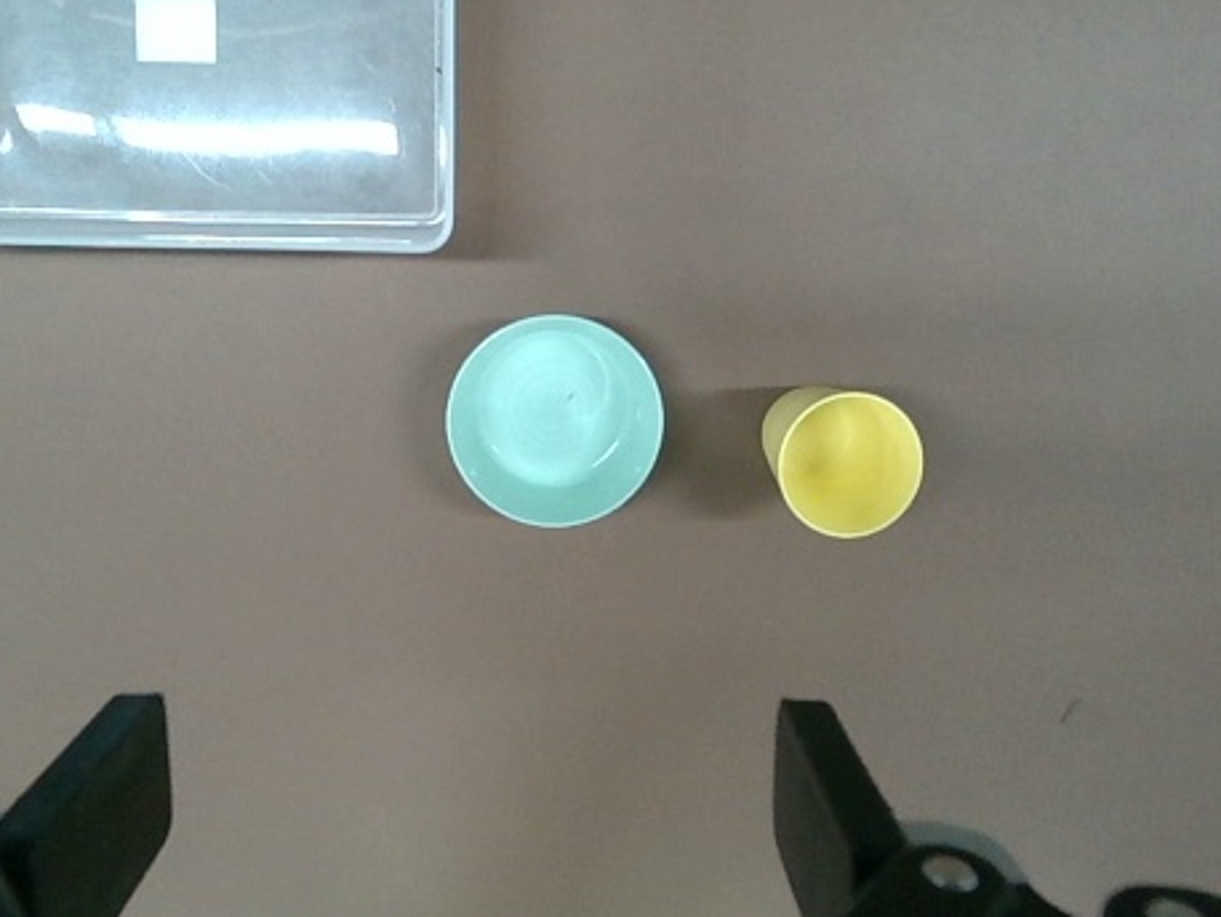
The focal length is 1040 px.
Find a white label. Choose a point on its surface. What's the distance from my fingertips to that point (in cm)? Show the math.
Where the fingertips would meet: pixel (471, 762), depth ≈ 16.4 cm
White label: pixel (174, 25), depth ≈ 57.0 cm
Ahead = object depth - fingertip depth = 57.0 - 16.4 = 40.6 cm
Right of the fingertips ≈ -19.0 cm
Down from the fingertips ≈ -25.4 cm
Total distance = sqrt(ahead^2 + right^2 + down^2) = sqrt(40.6^2 + (-19.0)^2 + (-25.4)^2) = 51.5 cm
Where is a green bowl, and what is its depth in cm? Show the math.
Location: (555, 414)
Opposite edges: (446, 421), (662, 421)
Size in pixels = 662 - 446 = 216 px
True size ≈ 12.1 cm
Distance from the camera = focal length * true size / size in pixels = 1040 * 12.1 / 216 = 58.3 cm
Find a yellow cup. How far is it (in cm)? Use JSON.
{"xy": [843, 451], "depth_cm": 58.1}
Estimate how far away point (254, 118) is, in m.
0.578
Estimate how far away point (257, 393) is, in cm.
60.0
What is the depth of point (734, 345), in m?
0.600
